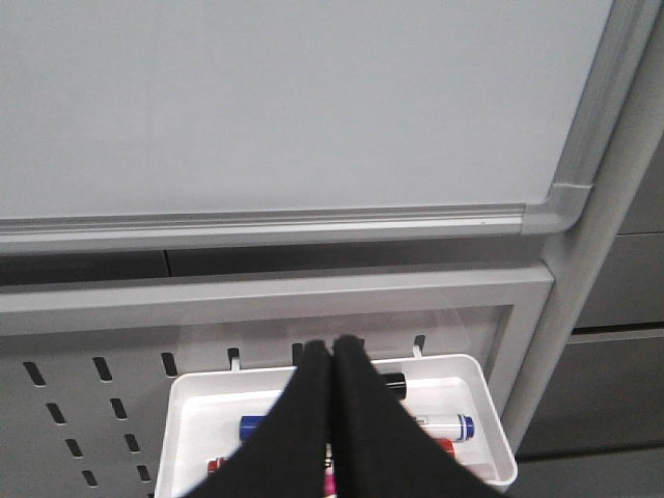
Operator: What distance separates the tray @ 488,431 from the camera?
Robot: I'd estimate 33.0 centimeters.
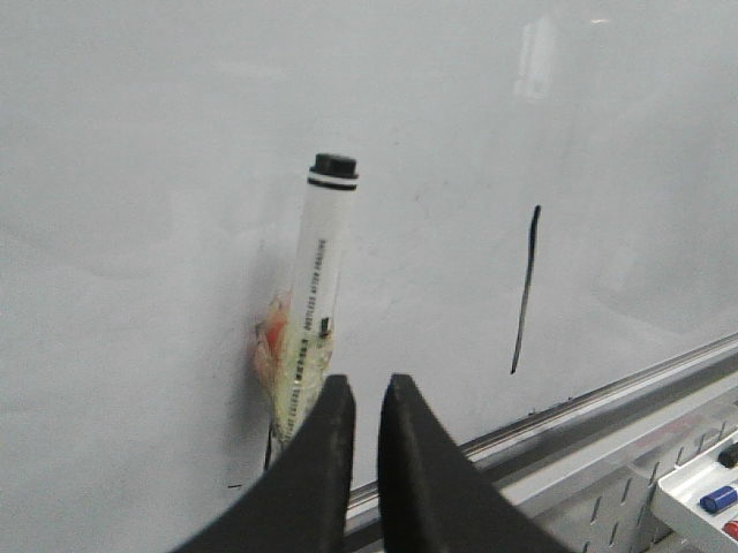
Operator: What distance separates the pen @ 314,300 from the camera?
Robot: I'd estimate 18.0 centimeters.
